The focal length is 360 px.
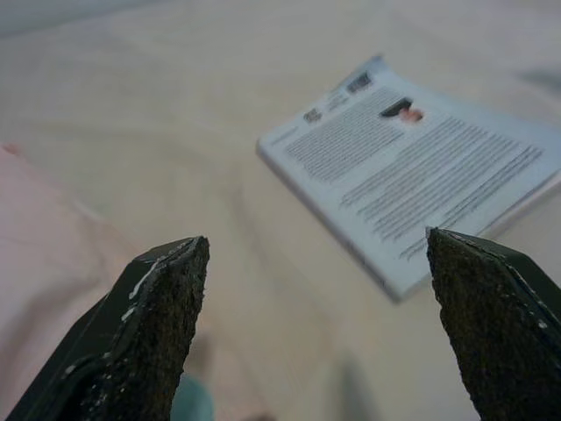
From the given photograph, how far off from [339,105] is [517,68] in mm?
166

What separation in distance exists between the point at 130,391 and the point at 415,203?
0.696 feet

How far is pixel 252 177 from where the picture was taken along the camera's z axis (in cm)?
30.5

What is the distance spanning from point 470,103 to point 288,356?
0.851 ft

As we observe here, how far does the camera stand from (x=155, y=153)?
1.178 feet

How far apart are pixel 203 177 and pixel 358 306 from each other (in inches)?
7.15

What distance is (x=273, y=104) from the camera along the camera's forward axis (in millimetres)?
375

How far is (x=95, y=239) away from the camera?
6.37 inches

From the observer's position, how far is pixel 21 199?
164mm

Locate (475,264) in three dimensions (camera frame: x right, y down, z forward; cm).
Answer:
(4.4, 1.2, 8.1)

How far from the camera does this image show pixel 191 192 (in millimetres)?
308

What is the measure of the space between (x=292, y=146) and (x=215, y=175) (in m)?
0.073

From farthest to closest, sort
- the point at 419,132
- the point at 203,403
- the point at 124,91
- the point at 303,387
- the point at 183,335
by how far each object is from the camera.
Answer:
1. the point at 124,91
2. the point at 419,132
3. the point at 303,387
4. the point at 203,403
5. the point at 183,335

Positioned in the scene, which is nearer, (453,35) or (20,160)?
(20,160)

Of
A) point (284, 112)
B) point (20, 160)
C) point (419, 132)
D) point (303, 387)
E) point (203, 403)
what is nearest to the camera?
point (203, 403)

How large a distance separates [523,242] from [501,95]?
157 mm

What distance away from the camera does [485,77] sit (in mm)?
325

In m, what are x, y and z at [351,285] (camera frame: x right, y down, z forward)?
(0.041, 0.044, 0.217)

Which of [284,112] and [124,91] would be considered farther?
[124,91]

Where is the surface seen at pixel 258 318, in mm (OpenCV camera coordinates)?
(-15, 63, 215)

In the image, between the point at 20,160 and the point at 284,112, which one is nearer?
the point at 20,160

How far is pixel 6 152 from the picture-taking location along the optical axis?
0.208 metres

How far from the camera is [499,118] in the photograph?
254 mm
